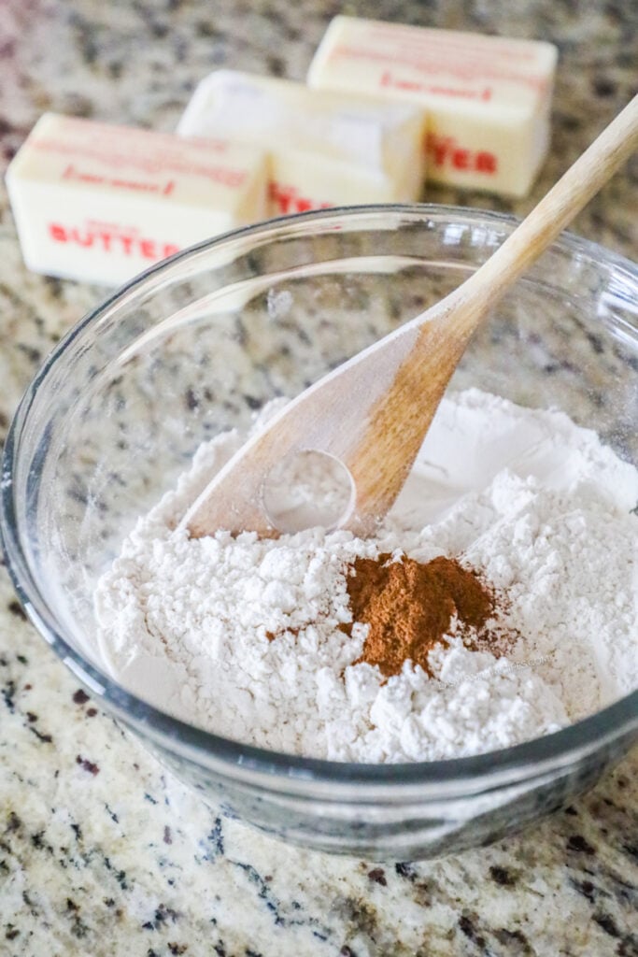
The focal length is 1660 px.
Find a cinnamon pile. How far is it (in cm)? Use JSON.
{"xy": [418, 608], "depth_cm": 41.0}
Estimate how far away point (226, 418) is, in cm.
50.6
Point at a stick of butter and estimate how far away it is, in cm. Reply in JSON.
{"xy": [125, 195], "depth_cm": 54.0}
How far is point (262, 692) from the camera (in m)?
0.409
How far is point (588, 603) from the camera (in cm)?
42.3
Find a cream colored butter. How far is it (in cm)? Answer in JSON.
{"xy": [314, 138], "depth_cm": 55.8}
